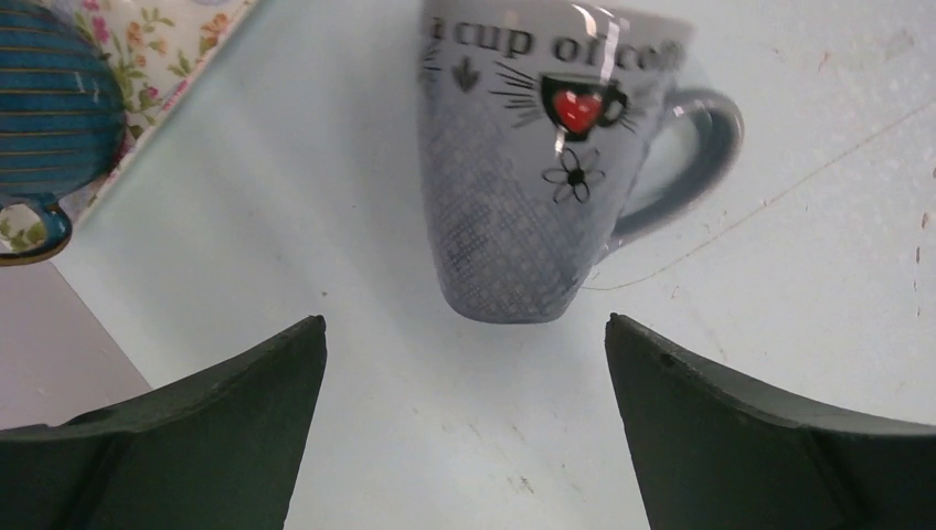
Q1. Please check if the fingers are aligned to the grey mug at (551, 98) within 5 centimeters. Return a boolean.
A1. false

Q2. If I'm looking through this camera, how far away is the blue patterned mug at (60, 88)? In cm, please. Just the number.
A2. 18.3

Q3. Where's the handle at (697, 104) relative to the claw, left or right?
A3. right

Q4. Figure out whether the blue patterned mug at (60, 88) lies left or right of the hand.
A4. left

Q5. how far do the fingers have to go forward to get to the grey mug at (551, 98)
In cm, please. Just the number.
A5. 1.0

Q6. find the forward offset of the handle at (697, 104) from the fingertips along the gripper's pointing direction
In cm, please. Just the number.
A6. 5.6

